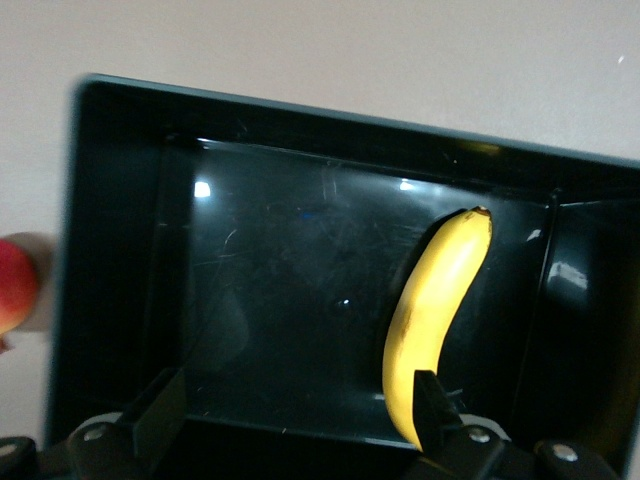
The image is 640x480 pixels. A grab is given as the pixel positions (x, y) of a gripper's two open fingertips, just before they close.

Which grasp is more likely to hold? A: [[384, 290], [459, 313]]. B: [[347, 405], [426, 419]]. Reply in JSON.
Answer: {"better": "A", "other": "off_balance"}

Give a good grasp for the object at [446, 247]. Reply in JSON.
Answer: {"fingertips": [[381, 299], [453, 324]]}

